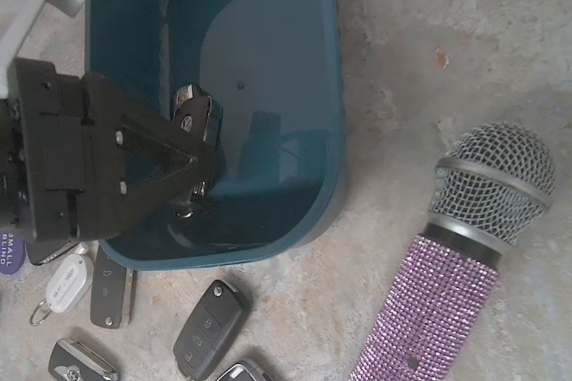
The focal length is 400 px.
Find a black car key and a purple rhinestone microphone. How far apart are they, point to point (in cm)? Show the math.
Black car key: pixel (215, 321), depth ≈ 26.6 cm
Purple rhinestone microphone: pixel (496, 170), depth ≈ 16.9 cm
Difference in the image plane ≈ 15.2 cm
Depth difference = 26.6 − 16.9 = 9.7 cm
Straight-line distance = √(difference in the image plane² + depth difference²) = √(15.2² + 9.7²) = 18.0 cm
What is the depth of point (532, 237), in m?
0.204
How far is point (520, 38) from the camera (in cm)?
21.3
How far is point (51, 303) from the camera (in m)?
0.351
